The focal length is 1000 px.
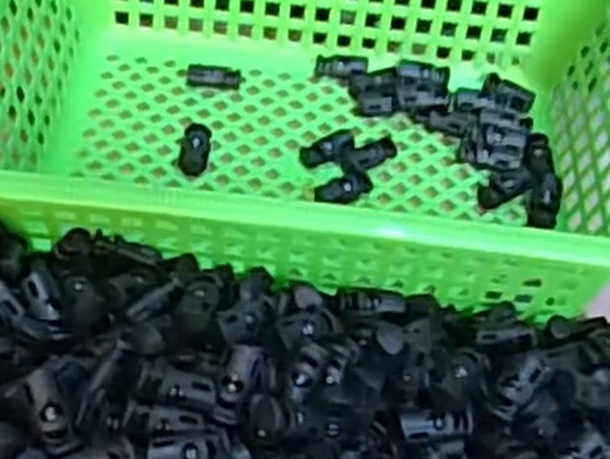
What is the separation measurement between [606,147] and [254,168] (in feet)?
0.524

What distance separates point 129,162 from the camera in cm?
47.4

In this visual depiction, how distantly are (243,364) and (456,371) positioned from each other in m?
0.080

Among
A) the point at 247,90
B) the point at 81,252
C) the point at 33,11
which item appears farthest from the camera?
the point at 247,90

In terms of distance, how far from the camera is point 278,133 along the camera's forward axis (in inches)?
19.60

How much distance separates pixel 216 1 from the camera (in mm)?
528

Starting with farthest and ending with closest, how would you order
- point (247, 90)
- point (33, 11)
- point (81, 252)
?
point (247, 90)
point (33, 11)
point (81, 252)

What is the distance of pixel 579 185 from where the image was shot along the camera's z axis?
0.468 metres

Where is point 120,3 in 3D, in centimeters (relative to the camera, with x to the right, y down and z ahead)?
(-9.7, -11.8, 52.9)

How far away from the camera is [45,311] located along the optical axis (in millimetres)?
343

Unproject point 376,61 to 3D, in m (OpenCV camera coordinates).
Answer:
(0.037, -0.088, 0.536)

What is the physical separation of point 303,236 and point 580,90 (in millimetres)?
191

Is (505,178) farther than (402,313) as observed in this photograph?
Yes

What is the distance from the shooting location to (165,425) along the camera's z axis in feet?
1.032

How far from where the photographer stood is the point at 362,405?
1.142ft

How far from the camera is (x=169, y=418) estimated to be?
12.40 inches

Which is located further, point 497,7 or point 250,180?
point 497,7

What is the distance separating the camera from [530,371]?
35.9 centimetres

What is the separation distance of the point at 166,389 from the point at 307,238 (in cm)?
9.2

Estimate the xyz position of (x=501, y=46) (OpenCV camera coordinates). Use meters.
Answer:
(0.102, -0.095, 0.535)

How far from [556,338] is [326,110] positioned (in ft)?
0.587

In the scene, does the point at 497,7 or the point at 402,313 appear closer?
the point at 402,313

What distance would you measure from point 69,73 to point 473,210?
211 mm
